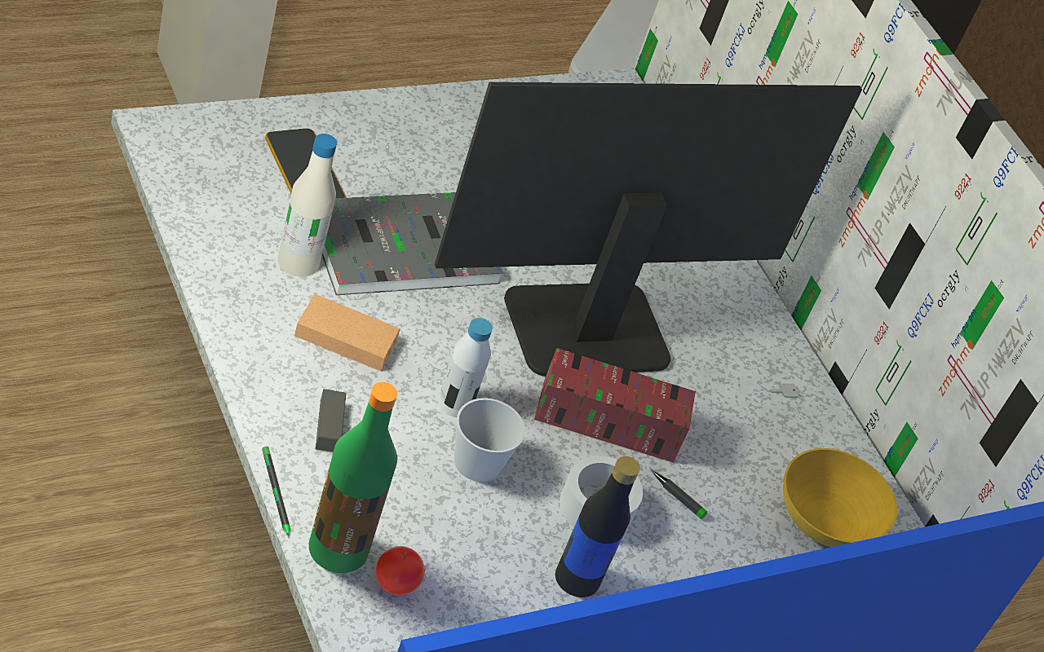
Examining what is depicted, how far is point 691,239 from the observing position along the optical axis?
2658mm

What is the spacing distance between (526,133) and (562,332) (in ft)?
1.331

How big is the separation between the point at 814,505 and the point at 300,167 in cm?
90.0

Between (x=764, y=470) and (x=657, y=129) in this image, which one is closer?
(x=657, y=129)

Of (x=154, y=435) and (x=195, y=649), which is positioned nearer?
(x=195, y=649)

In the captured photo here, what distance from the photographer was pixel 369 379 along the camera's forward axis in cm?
258.9

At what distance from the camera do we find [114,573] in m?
3.086

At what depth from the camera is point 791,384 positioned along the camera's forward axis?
2.777 m

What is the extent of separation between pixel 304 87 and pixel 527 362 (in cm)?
153.0

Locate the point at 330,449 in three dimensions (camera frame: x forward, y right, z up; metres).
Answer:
(2.481, -0.249, -0.161)

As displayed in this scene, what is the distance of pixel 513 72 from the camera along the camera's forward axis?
4.233m

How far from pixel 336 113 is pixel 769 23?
0.675m

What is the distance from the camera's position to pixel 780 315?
9.443 feet

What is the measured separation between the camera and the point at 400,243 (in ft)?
9.024

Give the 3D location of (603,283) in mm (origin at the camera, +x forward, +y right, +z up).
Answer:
(2636, 112, 59)

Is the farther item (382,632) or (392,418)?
(392,418)

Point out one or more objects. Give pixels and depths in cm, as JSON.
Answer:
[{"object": "box", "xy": [615, 405], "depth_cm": 256.3}, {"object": "pen", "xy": [276, 489], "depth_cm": 241.1}]

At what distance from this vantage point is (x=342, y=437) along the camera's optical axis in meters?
2.246
